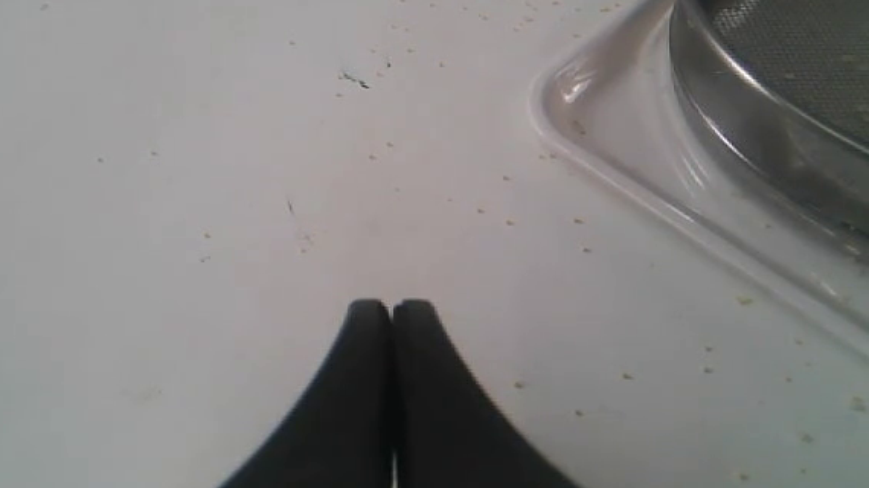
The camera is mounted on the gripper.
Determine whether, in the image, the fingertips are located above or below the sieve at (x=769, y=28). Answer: In the image, the fingertips are below the sieve at (x=769, y=28).
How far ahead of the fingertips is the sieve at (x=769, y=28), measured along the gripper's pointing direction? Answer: Close to 21.6 cm.
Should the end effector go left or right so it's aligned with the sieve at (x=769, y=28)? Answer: Right, I think.
